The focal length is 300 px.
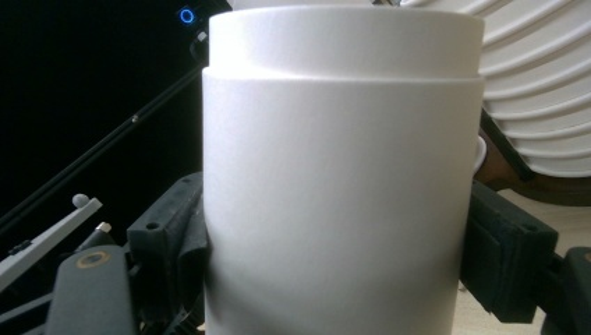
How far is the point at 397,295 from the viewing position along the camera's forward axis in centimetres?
6.3

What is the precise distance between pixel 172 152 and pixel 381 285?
138.7 cm

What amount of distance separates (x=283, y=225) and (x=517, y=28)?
128mm

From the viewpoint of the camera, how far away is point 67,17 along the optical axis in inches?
45.04

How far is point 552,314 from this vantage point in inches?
2.48

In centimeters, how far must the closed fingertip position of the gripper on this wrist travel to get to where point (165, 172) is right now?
132.5

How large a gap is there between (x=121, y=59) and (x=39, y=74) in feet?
0.931

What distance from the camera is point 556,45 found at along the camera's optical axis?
11.8 cm

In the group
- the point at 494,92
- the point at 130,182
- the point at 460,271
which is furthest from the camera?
the point at 130,182

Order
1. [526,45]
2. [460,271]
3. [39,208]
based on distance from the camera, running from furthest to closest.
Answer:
1. [39,208]
2. [526,45]
3. [460,271]

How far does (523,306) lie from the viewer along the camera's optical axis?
0.223ft

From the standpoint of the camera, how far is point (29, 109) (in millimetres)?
1055

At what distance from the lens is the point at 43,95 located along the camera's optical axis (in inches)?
42.54

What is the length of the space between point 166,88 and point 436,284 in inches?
57.44

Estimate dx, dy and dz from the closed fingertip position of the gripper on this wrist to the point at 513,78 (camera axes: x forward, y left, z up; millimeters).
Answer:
(23, -90, 47)

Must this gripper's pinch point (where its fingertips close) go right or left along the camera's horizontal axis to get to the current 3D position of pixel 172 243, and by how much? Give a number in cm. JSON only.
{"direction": "left", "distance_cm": 3.5}

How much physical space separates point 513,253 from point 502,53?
0.103 m

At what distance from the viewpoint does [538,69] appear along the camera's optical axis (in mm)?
127

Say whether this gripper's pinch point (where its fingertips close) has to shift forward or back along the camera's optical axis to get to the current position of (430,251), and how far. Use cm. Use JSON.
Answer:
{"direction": "back", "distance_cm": 4.9}

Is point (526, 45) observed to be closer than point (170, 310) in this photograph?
No

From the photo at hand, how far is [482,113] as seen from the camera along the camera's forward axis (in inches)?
6.28

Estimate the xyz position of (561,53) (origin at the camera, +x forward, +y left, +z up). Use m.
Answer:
(0.120, -0.106, 0.045)

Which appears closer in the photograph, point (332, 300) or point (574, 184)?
point (332, 300)

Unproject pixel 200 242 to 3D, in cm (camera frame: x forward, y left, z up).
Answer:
(6.9, 2.2, -1.7)

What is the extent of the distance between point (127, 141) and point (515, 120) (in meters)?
1.338

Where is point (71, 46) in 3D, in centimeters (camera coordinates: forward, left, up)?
(114.3, 84.8, 45.9)
